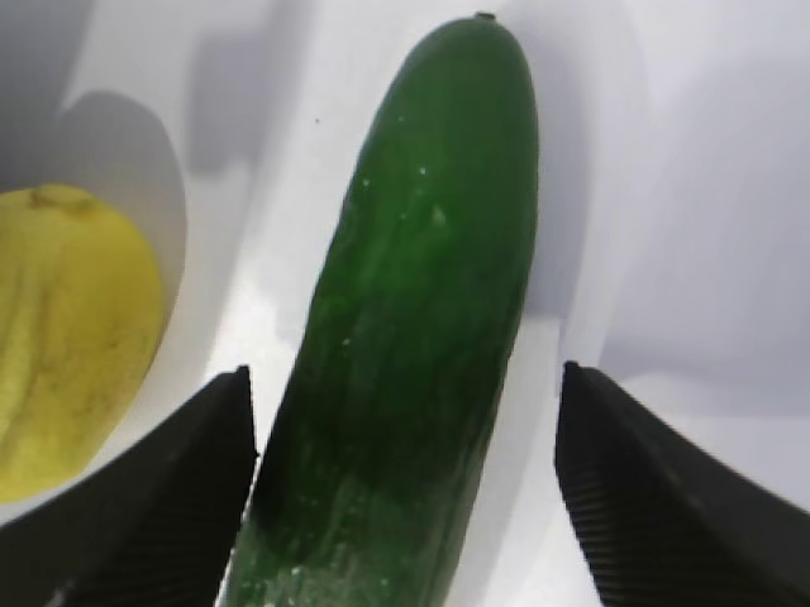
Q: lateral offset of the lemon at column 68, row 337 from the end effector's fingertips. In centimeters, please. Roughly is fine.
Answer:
left by 6
